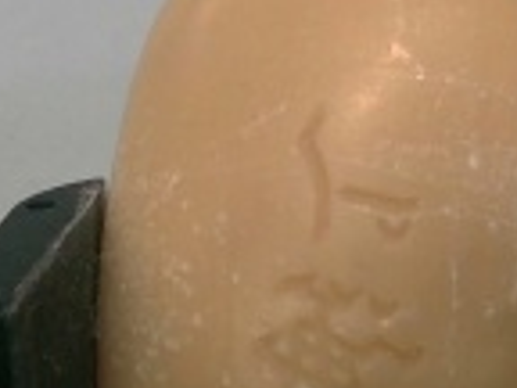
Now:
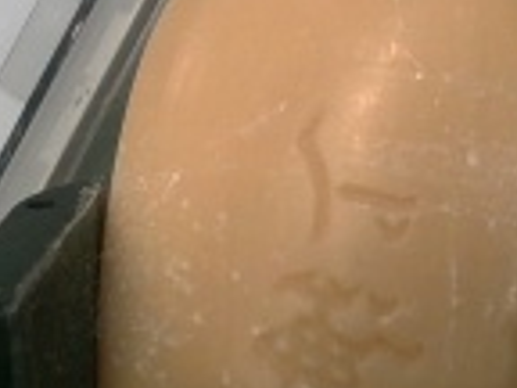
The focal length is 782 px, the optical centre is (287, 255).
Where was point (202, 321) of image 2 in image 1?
moved
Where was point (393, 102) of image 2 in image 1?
moved
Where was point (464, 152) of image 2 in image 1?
moved
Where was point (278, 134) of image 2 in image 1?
moved
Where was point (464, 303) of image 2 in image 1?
moved
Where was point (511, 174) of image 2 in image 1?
moved
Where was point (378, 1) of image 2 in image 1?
moved
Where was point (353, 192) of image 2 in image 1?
moved
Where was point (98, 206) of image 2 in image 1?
on the gripper
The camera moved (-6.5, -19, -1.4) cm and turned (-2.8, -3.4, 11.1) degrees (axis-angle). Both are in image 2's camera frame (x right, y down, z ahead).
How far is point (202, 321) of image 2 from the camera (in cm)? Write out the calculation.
Match in image 1: it moved, so can't triangulate
Depth by eye: about 8.3 cm
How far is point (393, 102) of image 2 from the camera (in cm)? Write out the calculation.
Match in image 1: it moved, so can't triangulate
Depth by eye: about 8.3 cm
